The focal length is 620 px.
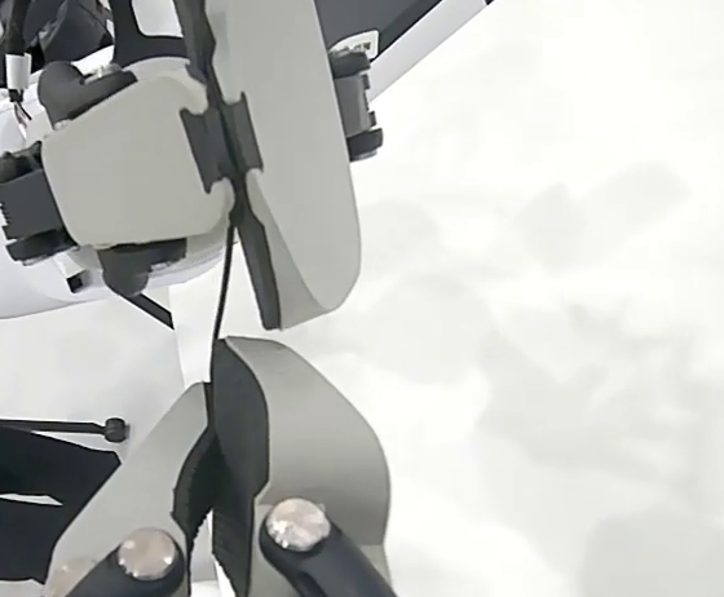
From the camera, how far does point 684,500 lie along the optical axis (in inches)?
10.78

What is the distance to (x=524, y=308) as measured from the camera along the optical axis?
0.348 m

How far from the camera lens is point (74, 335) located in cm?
149.0

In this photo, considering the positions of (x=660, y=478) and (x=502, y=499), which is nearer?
(x=660, y=478)

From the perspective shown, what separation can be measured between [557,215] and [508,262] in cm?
3.6

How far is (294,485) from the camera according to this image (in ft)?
0.292

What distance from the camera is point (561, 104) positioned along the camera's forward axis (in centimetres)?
39.4

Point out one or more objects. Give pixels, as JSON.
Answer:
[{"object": "thin black zip tie", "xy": [221, 295]}]

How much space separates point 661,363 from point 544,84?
19.2 cm

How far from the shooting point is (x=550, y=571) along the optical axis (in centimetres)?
28.5

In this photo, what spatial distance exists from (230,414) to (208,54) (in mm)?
58

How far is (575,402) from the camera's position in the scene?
314mm

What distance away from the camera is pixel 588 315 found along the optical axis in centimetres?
32.9

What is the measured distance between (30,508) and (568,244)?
934 millimetres

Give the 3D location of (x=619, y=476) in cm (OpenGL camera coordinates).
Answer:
(11.1, -7.8, -29.0)

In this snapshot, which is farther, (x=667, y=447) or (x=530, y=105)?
(x=530, y=105)

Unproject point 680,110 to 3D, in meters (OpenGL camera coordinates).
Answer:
(0.163, 0.097, -0.354)

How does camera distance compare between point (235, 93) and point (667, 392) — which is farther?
point (667, 392)
